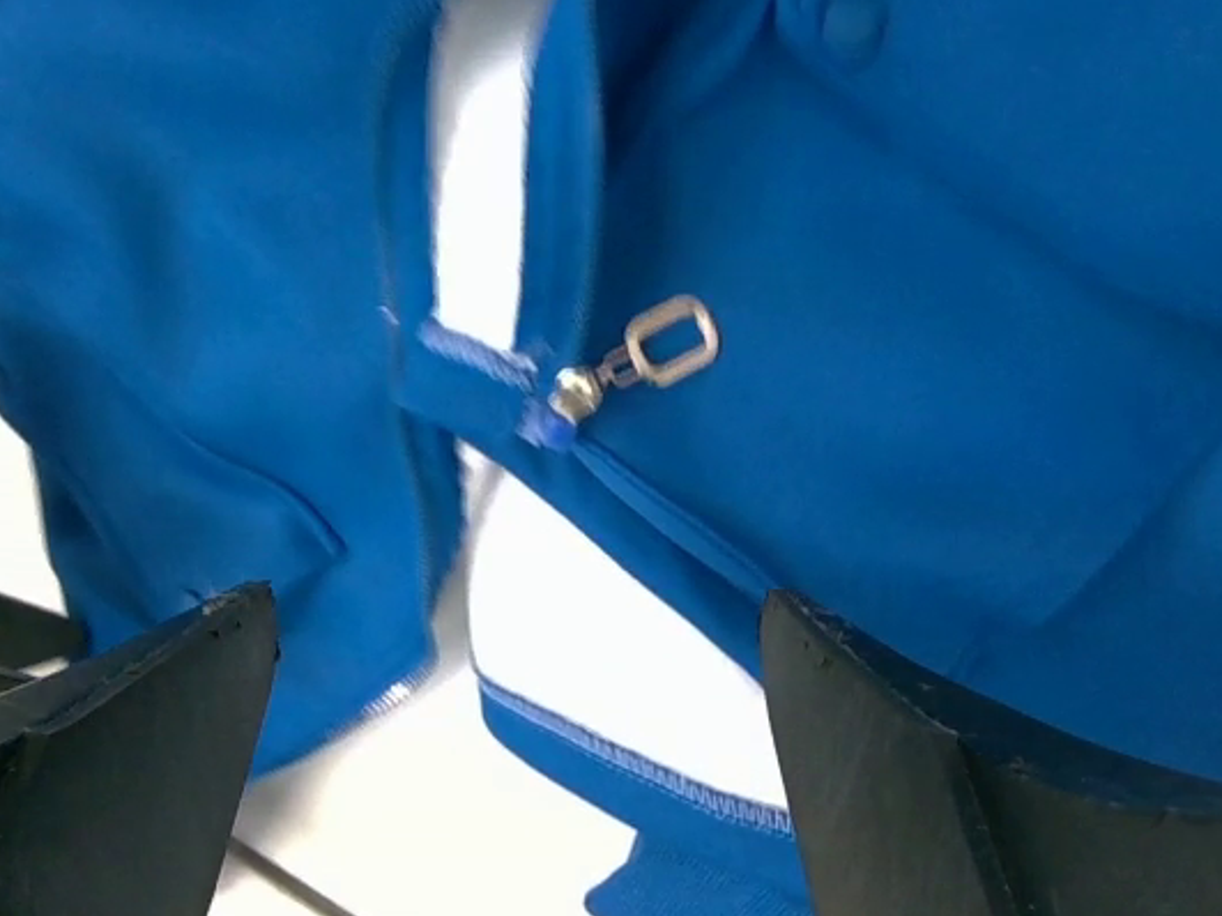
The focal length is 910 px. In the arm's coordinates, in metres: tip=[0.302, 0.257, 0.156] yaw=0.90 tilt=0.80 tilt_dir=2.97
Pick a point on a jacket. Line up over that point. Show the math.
Jacket: pixel (944, 291)
Where the gripper would land: (718, 490)
Offset right in the image ≈ 0.053 m
Offset up in the image ≈ 0.055 m
Image right, in the arm's axes = (cos(yaw), sin(yaw)) = (cos(0.90), sin(0.90)) = (0.622, 0.783)
Image up, in the arm's axes = (-sin(yaw), cos(yaw)) = (-0.783, 0.622)
Move = offset right × image right + offset up × image up = 0.053 × (0.622, 0.783) + 0.055 × (-0.783, 0.622) = (-0.010, 0.076) m
Target = tip + move = (0.302, 0.257) + (-0.010, 0.076) = (0.292, 0.333) m
Length of the move = √((-0.010)² + 0.076²) = 0.077 m
Already lined up (within 0.02 m)? 0.077 ≥ 0.02, so no
